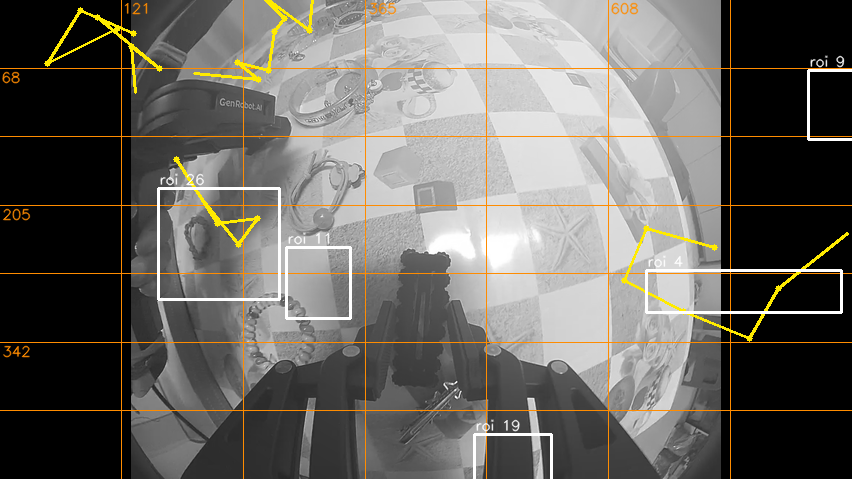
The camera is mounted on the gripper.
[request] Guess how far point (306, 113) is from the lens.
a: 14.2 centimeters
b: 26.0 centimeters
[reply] a: 14.2 centimeters
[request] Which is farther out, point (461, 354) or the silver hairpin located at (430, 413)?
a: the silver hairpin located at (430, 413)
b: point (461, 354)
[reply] a: the silver hairpin located at (430, 413)
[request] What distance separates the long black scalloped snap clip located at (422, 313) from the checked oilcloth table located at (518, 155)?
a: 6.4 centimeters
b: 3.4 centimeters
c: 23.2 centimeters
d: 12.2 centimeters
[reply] d: 12.2 centimeters
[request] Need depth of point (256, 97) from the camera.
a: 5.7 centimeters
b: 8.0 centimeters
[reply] b: 8.0 centimeters
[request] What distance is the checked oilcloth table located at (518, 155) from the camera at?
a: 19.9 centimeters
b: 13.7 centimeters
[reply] b: 13.7 centimeters
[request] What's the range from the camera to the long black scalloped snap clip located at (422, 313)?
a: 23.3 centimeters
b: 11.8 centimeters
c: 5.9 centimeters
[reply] b: 11.8 centimeters
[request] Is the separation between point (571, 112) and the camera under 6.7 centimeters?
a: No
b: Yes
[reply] a: No
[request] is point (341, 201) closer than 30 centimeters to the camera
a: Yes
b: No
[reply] a: Yes
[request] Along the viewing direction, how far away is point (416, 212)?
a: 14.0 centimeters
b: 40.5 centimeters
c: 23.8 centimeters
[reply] a: 14.0 centimeters
